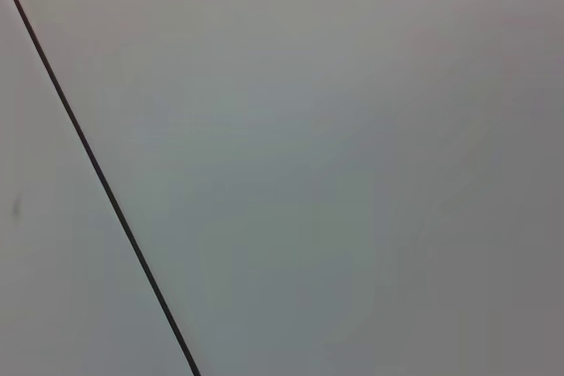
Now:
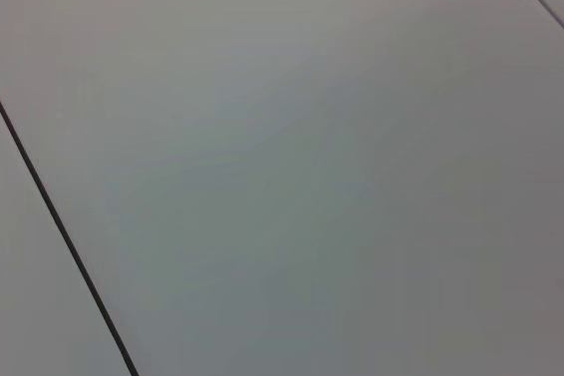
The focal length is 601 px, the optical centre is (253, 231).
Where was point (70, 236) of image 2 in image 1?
[135, 238]
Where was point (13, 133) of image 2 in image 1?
[82, 138]
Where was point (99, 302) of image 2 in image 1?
[162, 303]
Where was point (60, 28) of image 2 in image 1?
[127, 37]
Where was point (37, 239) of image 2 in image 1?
[104, 241]
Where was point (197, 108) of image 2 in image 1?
[259, 113]
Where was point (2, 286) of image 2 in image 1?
[70, 286]
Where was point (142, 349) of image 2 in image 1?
[204, 350]
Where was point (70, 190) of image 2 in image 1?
[135, 194]
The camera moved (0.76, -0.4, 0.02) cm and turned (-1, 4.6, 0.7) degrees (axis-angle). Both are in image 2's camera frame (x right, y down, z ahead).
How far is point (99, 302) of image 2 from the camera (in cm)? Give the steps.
Match in image 1: (162, 303)
Lens distortion: small
Corrected for the turn = (162, 303) rotated by (1, -4.6, -0.7) degrees = (113, 295)
Parallax in x = 113 − 99 = 14 px
Pixels from centre = 113 − 253 = -140 px
Depth = (focal length × move right − pixels from centre × move ahead) ÷ parallax = (601 × 0.76 − (-140) × 0.02) ÷ 14 = (456.76 − (-2.8)) ÷ 14 = 459.56 ÷ 14 = 32.8 cm
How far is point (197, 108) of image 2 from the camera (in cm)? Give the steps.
Match in image 1: (259, 113)
Lens distortion: small
Corrected for the turn = (259, 113) rotated by (1, -4.6, -0.7) degrees = (209, 102)
Parallax in x = 209 − 197 = 12 px
Pixels from centre = 209 − 253 = -44 px
Depth = (focal length × move right − pixels from centre × move ahead) ÷ parallax = (601 × 0.76 − (-44) × 0.02) ÷ 12 = (456.76 − (-0.88)) ÷ 12 = 457.64 ÷ 12 = 38.1 cm
